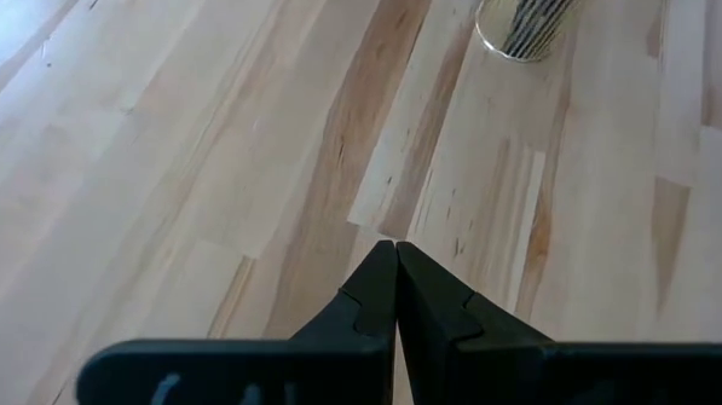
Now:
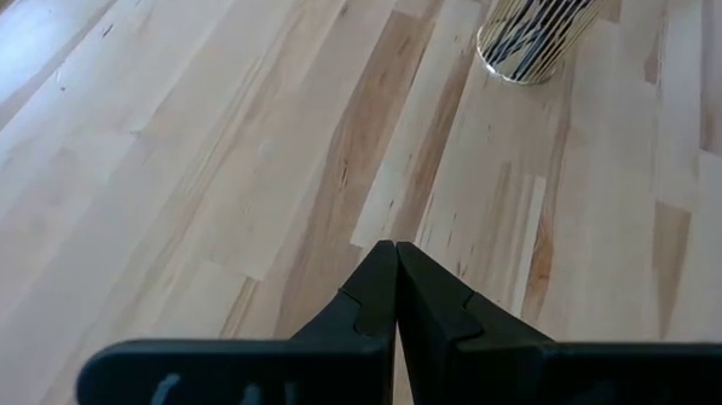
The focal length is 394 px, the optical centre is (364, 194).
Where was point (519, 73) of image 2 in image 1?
[518, 50]
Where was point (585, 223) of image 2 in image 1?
[585, 198]
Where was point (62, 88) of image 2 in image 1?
[48, 65]
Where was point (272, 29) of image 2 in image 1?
[265, 2]
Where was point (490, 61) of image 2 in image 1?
[488, 37]
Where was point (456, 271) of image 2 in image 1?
[455, 247]
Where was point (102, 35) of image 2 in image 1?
[88, 9]
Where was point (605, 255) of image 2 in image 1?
[604, 231]
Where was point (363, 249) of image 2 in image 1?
[360, 227]
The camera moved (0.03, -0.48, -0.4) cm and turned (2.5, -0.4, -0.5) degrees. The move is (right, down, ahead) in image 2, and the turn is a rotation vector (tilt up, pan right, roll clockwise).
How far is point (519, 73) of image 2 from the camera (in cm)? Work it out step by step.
In image 1: (518, 50)
Lens distortion: small
Corrected for the turn = (518, 50) rotated by (-2.5, 0.4, 0.5) degrees = (520, 70)
Shift in y = 70 - 73 = -3 px, too small to triangulate
Estimated depth ~ 34.2 cm
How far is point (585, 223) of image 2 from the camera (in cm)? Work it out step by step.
In image 1: (585, 198)
Lens distortion: small
Corrected for the turn = (585, 198) rotated by (-2.5, 0.4, 0.5) degrees = (589, 217)
Shift in y = 217 - 223 = -6 px, too small to triangulate
Estimated depth ~ 31.1 cm
